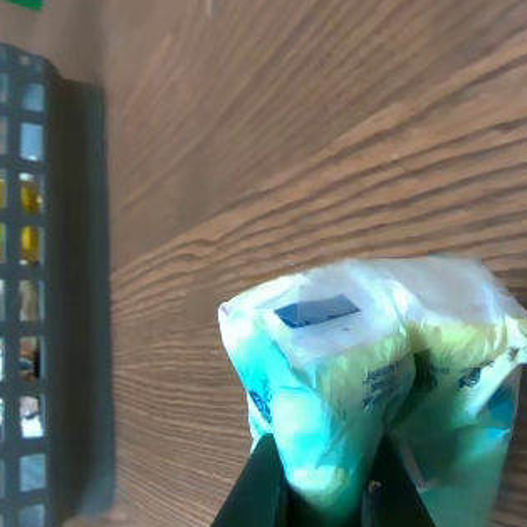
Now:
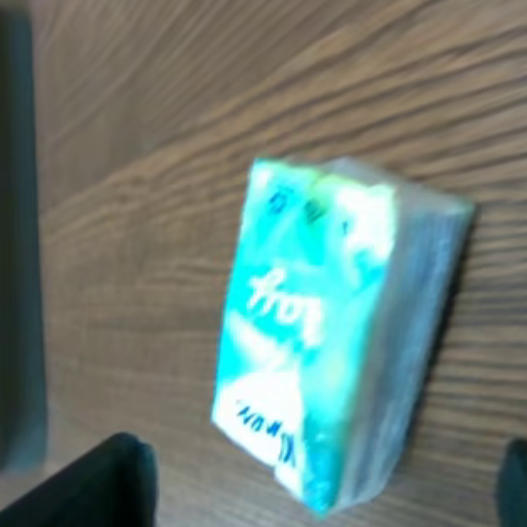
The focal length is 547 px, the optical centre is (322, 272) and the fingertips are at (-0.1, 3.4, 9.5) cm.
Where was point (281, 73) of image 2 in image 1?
[337, 144]
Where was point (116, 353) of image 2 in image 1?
[180, 405]
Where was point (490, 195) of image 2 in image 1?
out of view
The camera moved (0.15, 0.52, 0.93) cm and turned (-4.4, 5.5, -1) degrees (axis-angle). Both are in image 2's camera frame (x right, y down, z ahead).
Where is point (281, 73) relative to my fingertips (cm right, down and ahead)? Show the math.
Same point in image 1: (337, 144)
Lens distortion: small
With the camera's turn undone = (337, 144) rotated by (4.4, -5.5, 1) degrees = (287, 98)
Parallax in y = 98 - 73 = 25 px
Pixels from centre = 98 - 272 = -174 px
Depth = (focal length * move down - pixels from centre * move ahead) / parallax = (547 * 0.52 - (-174) * 0.93) / 25 = (284.44 - (-161.82)) / 25 = 446.26 / 25 = 17.9 cm
Right of the camera = (x - centre x) * depth / focal length = (281 - 322) * 17.9 / 547 = -1.3 cm
Down from the camera = (y - centre y) * depth / focal length = (73 - 272) * 17.9 / 547 = -6.5 cm
From the fingertips = (right, down, depth) - fingertips = (-1.3, -6.5, 17.9) - (-0.1, 3.4, 9.5) = (-1.2, -9.9, 8.4) cm
Would closing now pinch that exact spot? no
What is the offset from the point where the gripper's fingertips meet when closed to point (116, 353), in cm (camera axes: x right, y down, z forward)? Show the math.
Same point in image 1: (180, 405)
Lens distortion: small
With the camera's turn undone = (180, 405) rotated by (4.4, -5.5, 1) degrees = (123, 362)
Parallax in y = 362 - 353 = 9 px, too small to triangulate
Depth by eye ~ 27.0 cm
Right of the camera = (x - centre x) * depth / focal length = (116 - 322) * 27.0 / 547 = -10.2 cm
Down from the camera = (y - centre y) * depth / focal length = (353 - 272) * 27.0 / 547 = 4.0 cm
From the fingertips = (right, down, depth) - fingertips = (-10.2, 4.0, 27.0) - (-0.1, 3.4, 9.5) = (-10.1, 0.6, 17.5) cm
Would closing now pinch that exact spot? no
